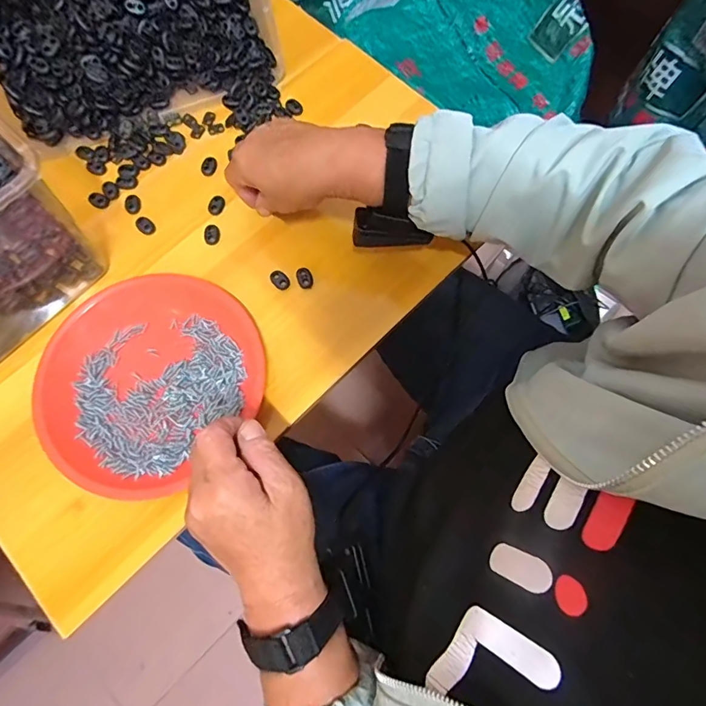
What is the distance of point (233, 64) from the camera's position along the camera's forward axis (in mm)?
477

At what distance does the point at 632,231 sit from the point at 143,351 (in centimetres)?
39.8

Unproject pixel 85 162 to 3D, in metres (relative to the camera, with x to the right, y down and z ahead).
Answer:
(-0.288, -0.205, 0.467)

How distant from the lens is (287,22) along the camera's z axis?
528 mm

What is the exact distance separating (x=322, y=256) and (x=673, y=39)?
599 millimetres

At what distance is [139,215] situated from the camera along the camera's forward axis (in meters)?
0.45

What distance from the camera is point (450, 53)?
2.604 ft

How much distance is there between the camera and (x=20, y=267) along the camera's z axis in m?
0.42

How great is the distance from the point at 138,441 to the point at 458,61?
0.83 m

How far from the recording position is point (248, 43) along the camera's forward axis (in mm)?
471

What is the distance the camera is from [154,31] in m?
0.47

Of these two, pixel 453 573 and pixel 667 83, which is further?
pixel 667 83

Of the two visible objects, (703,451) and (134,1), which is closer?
(703,451)

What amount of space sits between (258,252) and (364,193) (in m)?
0.14

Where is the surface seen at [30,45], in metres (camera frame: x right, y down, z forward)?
(-0.320, -0.305, 0.431)

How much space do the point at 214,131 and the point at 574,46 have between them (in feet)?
2.19

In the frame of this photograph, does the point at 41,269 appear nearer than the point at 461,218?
No

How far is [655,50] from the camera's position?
0.64 m

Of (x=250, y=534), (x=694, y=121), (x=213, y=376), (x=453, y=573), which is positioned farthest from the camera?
(x=694, y=121)

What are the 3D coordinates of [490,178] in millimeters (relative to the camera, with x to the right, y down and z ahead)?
(100, -126, 313)

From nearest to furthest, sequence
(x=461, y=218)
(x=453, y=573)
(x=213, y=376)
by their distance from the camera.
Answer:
(x=453, y=573), (x=461, y=218), (x=213, y=376)

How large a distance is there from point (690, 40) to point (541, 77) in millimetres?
252

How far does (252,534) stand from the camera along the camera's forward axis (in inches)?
10.63
